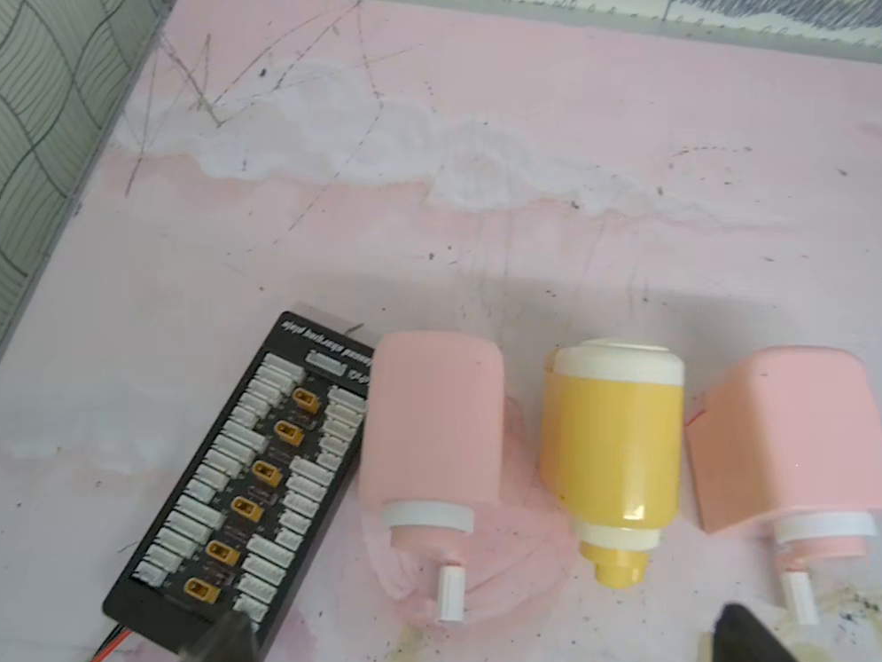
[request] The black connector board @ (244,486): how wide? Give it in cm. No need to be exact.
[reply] around 7 centimeters
